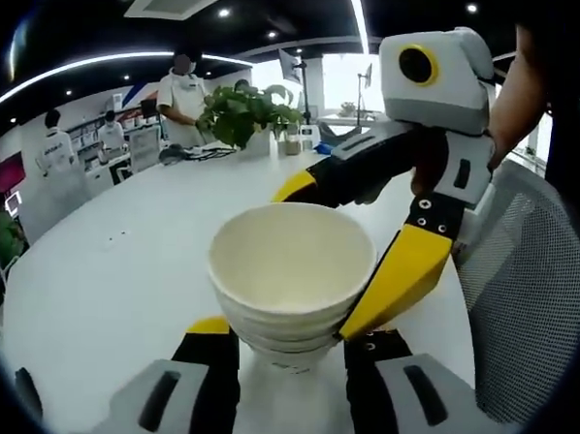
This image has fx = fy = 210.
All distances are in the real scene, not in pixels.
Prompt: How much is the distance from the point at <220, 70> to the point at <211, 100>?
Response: 630.3 cm

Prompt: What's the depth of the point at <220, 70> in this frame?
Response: 496.4 cm

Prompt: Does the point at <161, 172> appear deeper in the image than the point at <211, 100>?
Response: yes

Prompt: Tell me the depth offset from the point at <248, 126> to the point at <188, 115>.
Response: 62.1 cm

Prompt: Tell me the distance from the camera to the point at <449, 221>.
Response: 6.8 cm

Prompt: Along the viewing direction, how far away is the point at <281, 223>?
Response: 10.9 cm

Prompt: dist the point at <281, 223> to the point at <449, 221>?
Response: 8.3 cm

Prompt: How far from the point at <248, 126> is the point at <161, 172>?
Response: 43.3 cm

